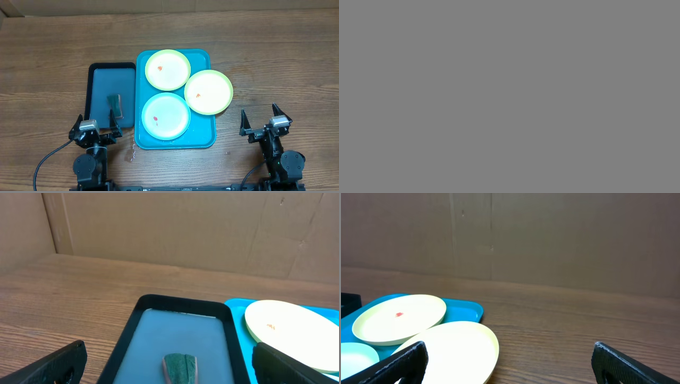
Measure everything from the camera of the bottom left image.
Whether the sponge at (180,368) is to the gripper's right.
Yes
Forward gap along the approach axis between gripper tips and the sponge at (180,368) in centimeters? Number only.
9.4
